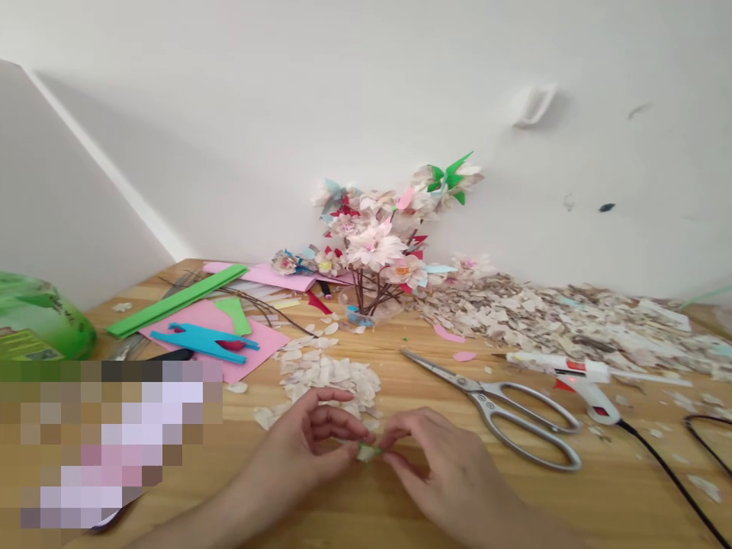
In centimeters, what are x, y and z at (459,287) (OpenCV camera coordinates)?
(21.3, 4.2, 57.3)

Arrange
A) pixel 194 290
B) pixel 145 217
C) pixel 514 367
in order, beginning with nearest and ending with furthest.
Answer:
pixel 514 367, pixel 194 290, pixel 145 217

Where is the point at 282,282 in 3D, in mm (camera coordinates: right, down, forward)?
(-173, 23, 490)

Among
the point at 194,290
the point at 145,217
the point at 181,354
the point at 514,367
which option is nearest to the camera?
the point at 181,354

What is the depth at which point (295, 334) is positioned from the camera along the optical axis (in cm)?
38.3

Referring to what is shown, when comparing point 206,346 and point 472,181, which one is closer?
point 206,346

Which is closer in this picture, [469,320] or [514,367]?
[514,367]

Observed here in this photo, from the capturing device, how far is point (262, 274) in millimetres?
505

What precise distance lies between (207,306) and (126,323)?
10.7cm

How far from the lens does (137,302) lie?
0.41 metres

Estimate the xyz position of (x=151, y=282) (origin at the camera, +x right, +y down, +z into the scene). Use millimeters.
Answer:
(-438, 21, 466)

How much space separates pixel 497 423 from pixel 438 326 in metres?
0.19

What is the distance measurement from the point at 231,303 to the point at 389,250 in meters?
0.31

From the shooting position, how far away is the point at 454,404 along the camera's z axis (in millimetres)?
316

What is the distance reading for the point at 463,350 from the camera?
40.3 centimetres

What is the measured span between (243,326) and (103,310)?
0.25 metres

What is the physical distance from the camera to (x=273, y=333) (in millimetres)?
379

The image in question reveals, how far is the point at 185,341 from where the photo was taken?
0.33 m

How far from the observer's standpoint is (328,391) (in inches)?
9.13

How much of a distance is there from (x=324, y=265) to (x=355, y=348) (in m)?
0.23

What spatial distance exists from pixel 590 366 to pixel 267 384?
388mm

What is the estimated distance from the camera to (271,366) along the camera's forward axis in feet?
1.07

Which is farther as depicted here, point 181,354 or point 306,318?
point 306,318
